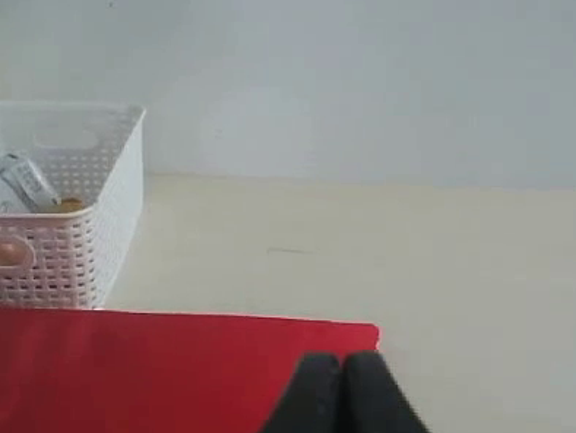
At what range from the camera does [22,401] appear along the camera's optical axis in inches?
16.71

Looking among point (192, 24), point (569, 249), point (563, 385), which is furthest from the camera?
point (192, 24)

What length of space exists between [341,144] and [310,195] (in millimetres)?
58

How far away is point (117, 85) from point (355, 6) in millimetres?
235

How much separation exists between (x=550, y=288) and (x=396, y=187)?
0.655 ft

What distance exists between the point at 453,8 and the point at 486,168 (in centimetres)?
16.2

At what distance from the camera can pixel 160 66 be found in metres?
0.673

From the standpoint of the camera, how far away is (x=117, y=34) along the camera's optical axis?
662mm

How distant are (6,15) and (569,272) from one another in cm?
53.5

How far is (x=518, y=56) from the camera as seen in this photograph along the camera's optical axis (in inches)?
24.69

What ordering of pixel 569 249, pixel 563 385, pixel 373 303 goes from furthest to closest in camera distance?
pixel 569 249
pixel 373 303
pixel 563 385

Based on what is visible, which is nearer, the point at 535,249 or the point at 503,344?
the point at 503,344

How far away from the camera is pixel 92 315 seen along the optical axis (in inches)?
19.09

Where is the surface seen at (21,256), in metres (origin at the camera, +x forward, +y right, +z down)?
(0.477, -0.170, 0.025)

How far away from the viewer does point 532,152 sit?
67.4cm

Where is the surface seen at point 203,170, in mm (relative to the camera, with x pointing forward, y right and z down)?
(723, -83, -46)

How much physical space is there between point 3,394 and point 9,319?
65 mm

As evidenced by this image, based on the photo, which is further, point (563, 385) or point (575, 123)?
point (575, 123)

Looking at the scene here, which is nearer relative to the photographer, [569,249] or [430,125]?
[569,249]

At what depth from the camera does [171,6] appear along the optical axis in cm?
64.2

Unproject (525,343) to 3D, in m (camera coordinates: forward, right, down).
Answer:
(0.487, 0.163, 0.087)

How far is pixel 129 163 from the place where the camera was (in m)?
0.573

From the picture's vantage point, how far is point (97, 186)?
67.4 centimetres
